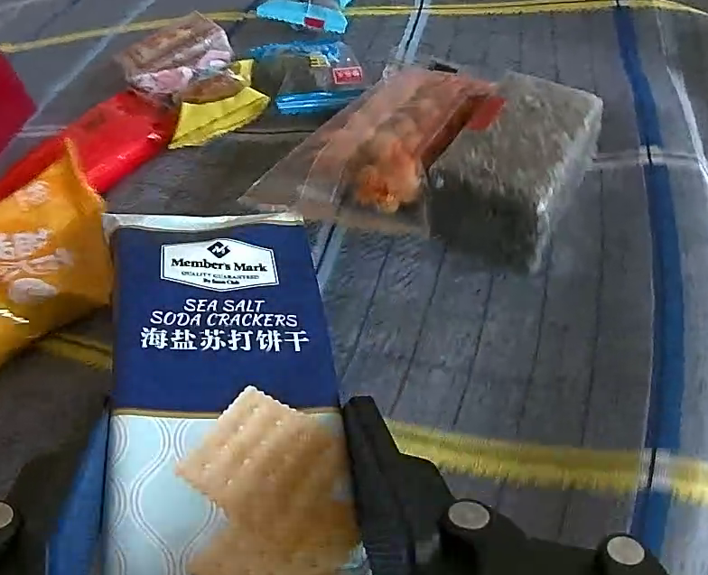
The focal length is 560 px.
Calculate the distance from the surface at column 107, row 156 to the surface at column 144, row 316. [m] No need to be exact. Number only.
0.12

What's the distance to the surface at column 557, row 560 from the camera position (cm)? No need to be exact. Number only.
8

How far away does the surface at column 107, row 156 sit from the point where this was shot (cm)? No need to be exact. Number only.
21

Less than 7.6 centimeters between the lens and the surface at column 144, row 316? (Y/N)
N.

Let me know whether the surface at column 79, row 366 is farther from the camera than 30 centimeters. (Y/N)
N.

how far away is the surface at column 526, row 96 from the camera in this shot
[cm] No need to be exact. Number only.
17

